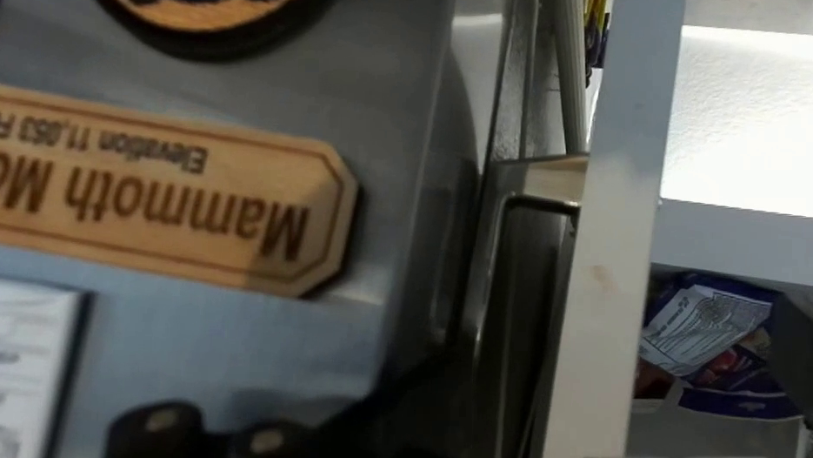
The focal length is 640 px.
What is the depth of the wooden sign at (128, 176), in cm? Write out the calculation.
Real size ≈ 3.0 cm
Edge pixels: (113, 264), (140, 113)
Size in pixels = sqrt((140 - 113)^2 + (264 - 113)^2) = 153 px
Depth = focal length * real size / size in pixels = 640 * 3.0 / 153 = 12.5 cm
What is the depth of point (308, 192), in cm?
12.3
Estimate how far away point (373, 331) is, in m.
0.126
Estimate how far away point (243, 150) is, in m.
0.125
